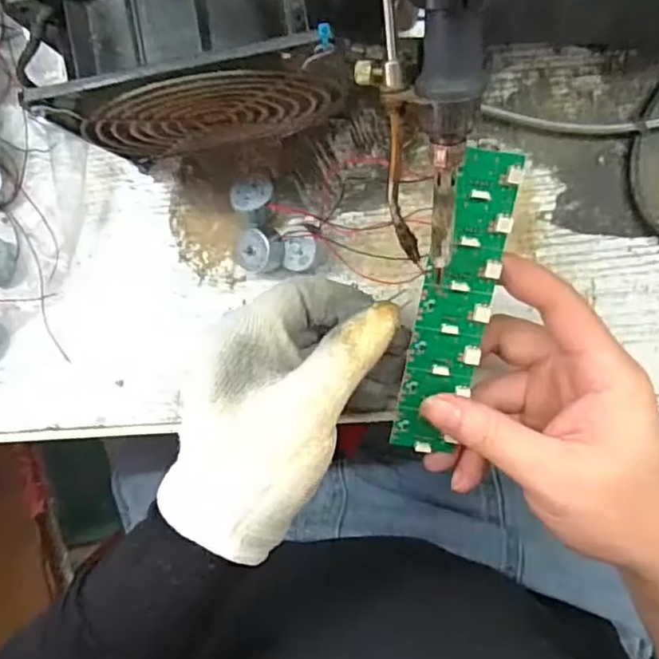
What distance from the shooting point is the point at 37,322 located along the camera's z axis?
0.332 m

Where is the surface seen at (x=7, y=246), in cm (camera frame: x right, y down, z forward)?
(-18.0, -4.6, 32.6)

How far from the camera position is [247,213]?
0.313 m

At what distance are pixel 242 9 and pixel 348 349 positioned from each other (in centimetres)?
13.3

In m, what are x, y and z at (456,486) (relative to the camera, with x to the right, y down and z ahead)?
(0.060, 0.075, 0.294)

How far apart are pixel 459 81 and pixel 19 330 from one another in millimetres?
271

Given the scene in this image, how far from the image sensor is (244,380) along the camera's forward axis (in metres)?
0.245

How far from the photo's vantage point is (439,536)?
43.0 cm

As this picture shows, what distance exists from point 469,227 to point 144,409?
0.201m

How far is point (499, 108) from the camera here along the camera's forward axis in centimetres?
31.8

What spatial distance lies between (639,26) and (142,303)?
0.295 meters

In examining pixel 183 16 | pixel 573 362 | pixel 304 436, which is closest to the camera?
pixel 183 16

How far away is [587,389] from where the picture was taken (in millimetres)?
260

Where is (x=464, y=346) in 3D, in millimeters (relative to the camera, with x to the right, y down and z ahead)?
(60, 8, 277)

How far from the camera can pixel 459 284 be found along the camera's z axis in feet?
0.874

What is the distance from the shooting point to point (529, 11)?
1.038 ft

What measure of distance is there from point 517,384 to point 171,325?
0.606 feet

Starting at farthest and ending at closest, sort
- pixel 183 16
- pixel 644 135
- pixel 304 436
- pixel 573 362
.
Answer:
1. pixel 644 135
2. pixel 573 362
3. pixel 304 436
4. pixel 183 16

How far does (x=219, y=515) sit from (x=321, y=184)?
0.593ft

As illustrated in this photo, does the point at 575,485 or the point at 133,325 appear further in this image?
the point at 133,325

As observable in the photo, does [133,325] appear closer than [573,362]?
No

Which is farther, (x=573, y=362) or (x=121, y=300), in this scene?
(x=121, y=300)

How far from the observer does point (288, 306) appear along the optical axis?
26.6cm
